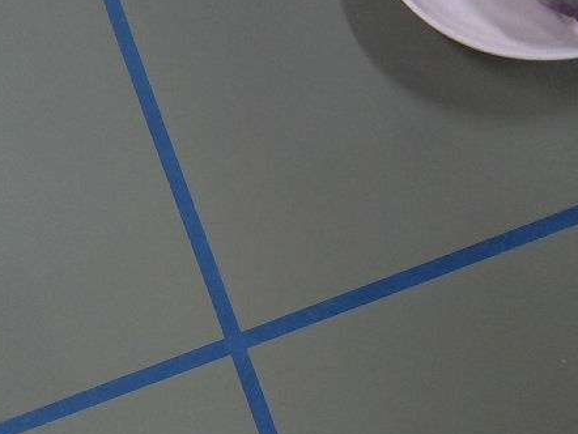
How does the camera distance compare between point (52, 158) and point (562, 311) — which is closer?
point (562, 311)

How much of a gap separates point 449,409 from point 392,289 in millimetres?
73

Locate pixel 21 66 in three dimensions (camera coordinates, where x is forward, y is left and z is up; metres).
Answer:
(0.385, 0.172, 0.097)

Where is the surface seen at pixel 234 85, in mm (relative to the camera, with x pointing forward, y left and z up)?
(375, 33, 80)

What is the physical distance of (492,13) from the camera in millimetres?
365

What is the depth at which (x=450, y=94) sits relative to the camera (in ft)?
1.200

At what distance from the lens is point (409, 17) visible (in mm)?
374

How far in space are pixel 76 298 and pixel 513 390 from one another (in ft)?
0.847

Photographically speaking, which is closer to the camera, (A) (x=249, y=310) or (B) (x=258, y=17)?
(A) (x=249, y=310)

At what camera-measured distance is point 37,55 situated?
0.386m

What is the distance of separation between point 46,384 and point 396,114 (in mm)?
265

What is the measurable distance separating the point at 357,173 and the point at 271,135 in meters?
0.057

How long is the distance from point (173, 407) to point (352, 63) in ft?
0.757

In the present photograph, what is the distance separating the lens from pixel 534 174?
356mm

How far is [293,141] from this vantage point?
1.205ft

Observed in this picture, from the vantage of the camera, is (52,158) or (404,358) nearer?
(404,358)

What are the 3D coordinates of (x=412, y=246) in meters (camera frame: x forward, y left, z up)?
(0.354, -0.071, -0.017)

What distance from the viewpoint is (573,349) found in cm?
34.1

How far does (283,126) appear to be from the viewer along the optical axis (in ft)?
1.211

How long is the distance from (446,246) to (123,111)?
211mm

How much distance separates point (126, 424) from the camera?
1.142 feet
